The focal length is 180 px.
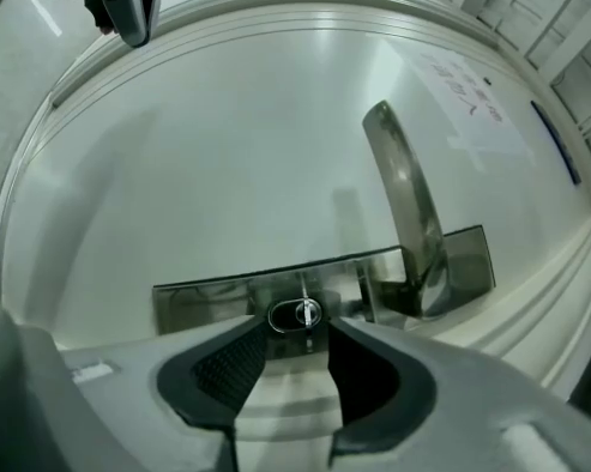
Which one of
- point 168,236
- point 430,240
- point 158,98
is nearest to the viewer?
point 430,240

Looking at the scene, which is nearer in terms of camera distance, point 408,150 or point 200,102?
point 408,150

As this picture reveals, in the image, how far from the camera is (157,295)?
13.0 cm

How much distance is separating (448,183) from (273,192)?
0.177 meters

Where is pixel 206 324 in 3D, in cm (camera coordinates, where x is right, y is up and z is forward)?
(-6.6, -6.7, 12.2)

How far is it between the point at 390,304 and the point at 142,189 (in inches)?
9.88

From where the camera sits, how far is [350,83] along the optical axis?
7.13 inches

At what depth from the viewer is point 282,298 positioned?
126 millimetres

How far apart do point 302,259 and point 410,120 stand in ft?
0.661

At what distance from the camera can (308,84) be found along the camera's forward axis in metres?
0.181

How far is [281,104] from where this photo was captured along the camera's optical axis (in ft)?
0.569

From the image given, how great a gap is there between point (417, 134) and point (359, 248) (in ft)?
0.499

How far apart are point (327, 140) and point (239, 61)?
214 millimetres

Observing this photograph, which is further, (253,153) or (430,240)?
(253,153)

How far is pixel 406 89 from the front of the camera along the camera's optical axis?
0.180m

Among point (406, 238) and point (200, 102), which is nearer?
point (406, 238)

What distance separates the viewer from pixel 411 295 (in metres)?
0.082

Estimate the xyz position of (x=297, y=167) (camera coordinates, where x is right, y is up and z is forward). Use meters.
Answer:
(0.002, 0.062, 0.155)

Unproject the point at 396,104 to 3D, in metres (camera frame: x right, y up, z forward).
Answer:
(0.124, 0.159, 0.172)

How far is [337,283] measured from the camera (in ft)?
0.417

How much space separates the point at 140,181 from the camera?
15.7cm

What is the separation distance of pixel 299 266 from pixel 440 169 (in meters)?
0.176

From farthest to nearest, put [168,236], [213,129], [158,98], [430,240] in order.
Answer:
[158,98] > [213,129] > [168,236] > [430,240]
